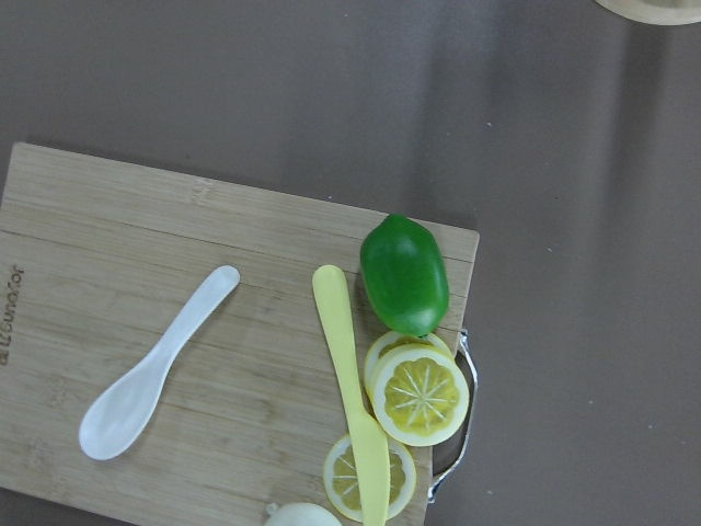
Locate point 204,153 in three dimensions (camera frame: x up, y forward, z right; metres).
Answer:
(0.076, 0.359, -0.104)

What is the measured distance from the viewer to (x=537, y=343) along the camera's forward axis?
0.333 m

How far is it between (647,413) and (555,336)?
0.075 meters

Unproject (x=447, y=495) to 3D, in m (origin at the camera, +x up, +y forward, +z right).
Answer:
(-0.156, 0.336, 0.063)

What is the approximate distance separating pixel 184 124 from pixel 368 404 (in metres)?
0.232

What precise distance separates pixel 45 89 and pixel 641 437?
479 millimetres

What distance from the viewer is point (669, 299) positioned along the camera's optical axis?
32.5cm

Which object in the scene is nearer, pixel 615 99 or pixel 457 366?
pixel 457 366

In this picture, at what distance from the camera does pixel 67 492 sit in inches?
13.61

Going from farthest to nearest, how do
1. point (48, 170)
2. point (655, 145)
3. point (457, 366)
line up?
point (48, 170) → point (655, 145) → point (457, 366)

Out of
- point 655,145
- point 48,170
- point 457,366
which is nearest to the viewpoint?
point 457,366

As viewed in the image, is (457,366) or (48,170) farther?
(48,170)

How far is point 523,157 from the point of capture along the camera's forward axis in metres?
0.336

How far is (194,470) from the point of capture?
33.8cm

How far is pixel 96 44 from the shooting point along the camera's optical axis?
0.368 m

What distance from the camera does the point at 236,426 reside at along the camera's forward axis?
33.6 cm

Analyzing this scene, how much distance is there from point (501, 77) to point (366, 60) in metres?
0.092

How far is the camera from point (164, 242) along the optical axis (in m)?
0.343

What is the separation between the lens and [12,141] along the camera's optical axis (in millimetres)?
372

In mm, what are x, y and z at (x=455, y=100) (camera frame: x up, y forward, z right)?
(109, 342, 70)

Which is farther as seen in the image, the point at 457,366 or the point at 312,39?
the point at 312,39

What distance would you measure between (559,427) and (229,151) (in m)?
0.290

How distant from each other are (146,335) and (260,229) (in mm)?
106
